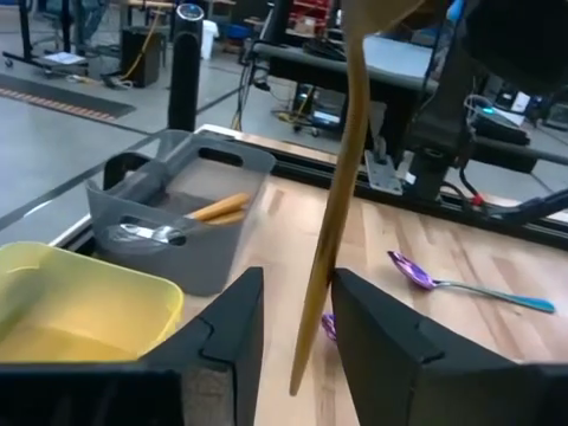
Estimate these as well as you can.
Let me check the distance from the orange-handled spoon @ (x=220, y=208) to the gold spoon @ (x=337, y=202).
350 mm
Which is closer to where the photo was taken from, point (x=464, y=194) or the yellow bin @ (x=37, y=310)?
the yellow bin @ (x=37, y=310)
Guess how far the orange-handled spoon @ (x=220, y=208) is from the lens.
431 mm
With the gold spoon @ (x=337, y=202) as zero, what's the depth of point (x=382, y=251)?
385 mm
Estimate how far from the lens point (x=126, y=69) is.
3752 mm
